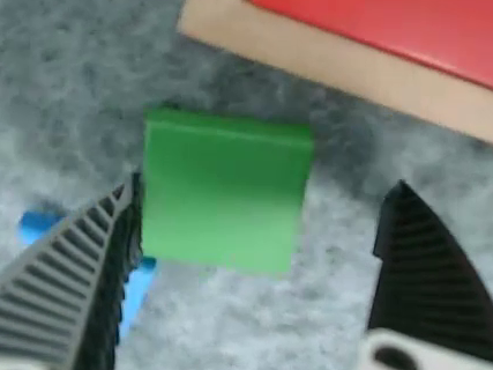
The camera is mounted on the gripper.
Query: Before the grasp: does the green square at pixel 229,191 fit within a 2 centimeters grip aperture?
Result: no
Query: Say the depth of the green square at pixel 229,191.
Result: 0.110 meters
